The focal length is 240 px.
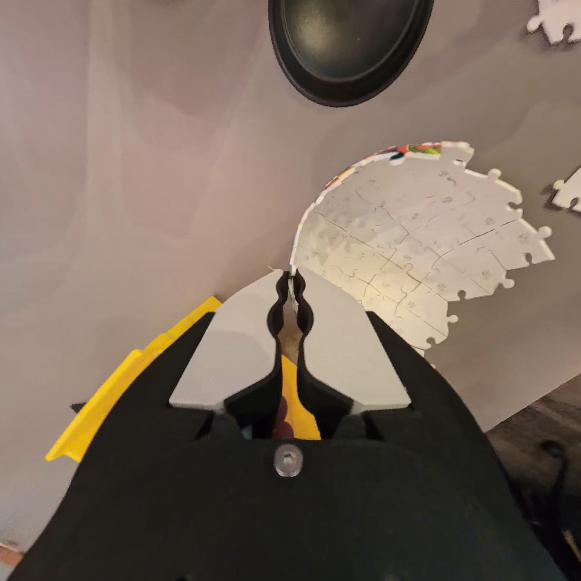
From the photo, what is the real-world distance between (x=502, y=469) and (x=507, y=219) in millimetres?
1770

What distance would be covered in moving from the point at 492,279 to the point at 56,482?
0.873m

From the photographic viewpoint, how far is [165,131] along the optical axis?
0.607 feet

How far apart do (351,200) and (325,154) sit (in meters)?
0.065

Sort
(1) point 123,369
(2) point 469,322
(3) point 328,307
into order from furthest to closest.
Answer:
(2) point 469,322, (1) point 123,369, (3) point 328,307

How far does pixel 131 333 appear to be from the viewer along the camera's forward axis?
11.31 inches

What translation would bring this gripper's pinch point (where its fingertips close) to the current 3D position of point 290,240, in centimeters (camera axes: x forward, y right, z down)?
(6.4, 0.0, -3.2)

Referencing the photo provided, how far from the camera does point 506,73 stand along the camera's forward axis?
14.1 centimetres

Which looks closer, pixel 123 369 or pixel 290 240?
pixel 123 369

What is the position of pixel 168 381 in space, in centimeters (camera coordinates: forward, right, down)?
(6.8, -3.4, 2.6)

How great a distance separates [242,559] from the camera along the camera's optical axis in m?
0.038

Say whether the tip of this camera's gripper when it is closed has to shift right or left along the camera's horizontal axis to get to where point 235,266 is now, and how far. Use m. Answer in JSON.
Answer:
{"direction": "left", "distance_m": 0.051}

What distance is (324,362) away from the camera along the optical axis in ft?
0.244

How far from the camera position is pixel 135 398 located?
0.211ft

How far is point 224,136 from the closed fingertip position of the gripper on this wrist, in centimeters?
12.0

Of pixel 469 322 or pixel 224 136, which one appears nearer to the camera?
pixel 224 136

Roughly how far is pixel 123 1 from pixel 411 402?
26.9cm

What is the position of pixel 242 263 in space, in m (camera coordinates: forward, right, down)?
(0.224, -0.044, -0.025)

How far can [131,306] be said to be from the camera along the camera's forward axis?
269mm

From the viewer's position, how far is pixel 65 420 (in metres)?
0.407

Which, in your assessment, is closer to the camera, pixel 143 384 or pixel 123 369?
pixel 143 384

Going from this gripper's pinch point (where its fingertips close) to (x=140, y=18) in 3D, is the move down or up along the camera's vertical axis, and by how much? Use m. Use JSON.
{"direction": "up", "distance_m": 0.165}

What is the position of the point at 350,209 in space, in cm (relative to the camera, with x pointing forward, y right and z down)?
(13.9, 3.4, -4.6)

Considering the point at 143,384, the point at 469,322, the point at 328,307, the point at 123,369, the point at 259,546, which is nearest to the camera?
the point at 259,546

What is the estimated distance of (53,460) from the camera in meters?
0.494

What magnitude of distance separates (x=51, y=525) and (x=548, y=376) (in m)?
0.335

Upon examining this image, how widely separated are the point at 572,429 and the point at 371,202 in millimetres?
1671
